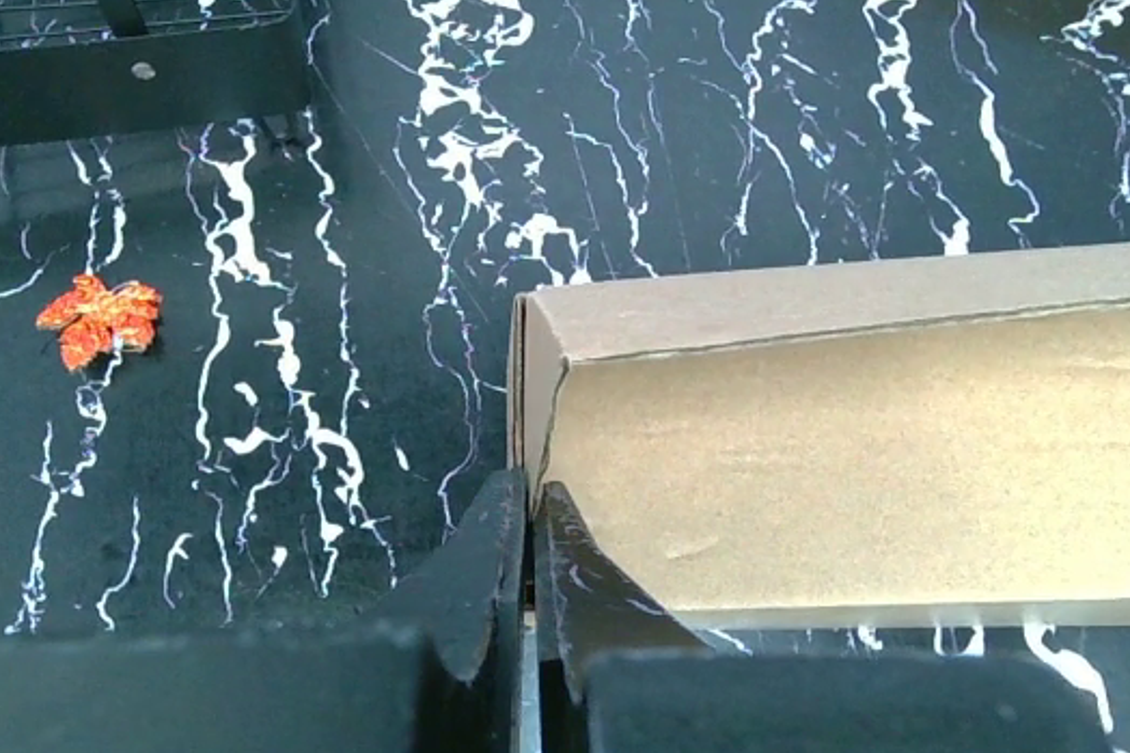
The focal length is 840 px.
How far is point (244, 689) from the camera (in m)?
0.037
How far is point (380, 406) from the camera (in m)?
0.342
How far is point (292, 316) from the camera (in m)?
0.352
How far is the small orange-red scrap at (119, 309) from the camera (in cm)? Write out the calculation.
Real size ≈ 4.4 cm
Edge pixels: (52, 329), (159, 298)
Apparent size = √((159 − 52)² + (329 − 298)²) = 111 px
Depth = focal length × real size ÷ apparent size = 840 × 4.4 ÷ 111 = 33.3 cm
